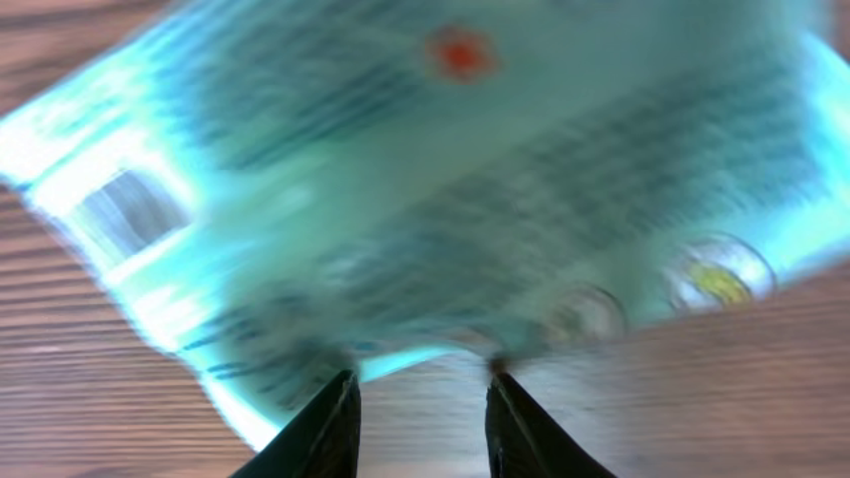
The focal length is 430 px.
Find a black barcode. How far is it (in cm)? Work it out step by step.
Location: (130, 213)
Endpoints: (102, 186), (146, 248)
Size in the image = sqrt((146 - 102)^2 + (248 - 186)^2) = 76 px
Actual size ≈ 1.5 cm
Depth = focal length * actual size / size in the image = 430 * 1.5 / 76 = 8.5 cm
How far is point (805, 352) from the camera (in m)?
0.089
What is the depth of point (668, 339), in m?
0.092
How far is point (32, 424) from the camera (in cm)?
13.0
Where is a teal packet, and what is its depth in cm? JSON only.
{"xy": [367, 185], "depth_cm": 8.0}
